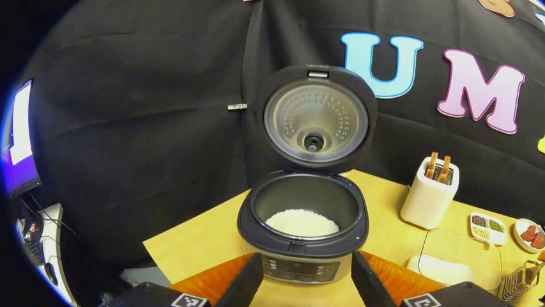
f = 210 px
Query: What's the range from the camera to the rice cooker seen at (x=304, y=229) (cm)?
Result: 40.3
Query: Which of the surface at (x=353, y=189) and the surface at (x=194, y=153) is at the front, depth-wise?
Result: surface at (x=353, y=189)
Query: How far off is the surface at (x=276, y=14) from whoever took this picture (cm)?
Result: 81.2
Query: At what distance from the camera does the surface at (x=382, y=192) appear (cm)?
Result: 63.4
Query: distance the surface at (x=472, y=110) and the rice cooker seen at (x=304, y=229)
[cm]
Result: 73.2
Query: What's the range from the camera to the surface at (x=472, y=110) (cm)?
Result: 44.3
